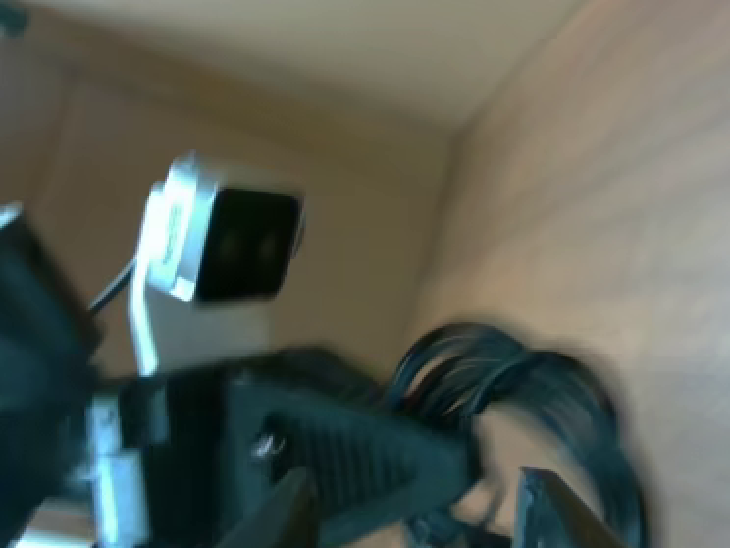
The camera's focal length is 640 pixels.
<question>Is the surface at [707, 26] more distant from the camera than 82 centimeters?</question>
<answer>no</answer>
<question>Does the gap between the lens and the surface at [291, 83] exceed 200 centimeters?</question>
<answer>no</answer>
<question>What is the Euclidean distance between the surface at [207, 14] and the surface at [146, 503]?</question>
<answer>Somewhere around 87.0 centimeters.</answer>
<question>How far from the camera would you say the surface at [79, 470] is?</question>
<answer>24.4 centimeters.</answer>
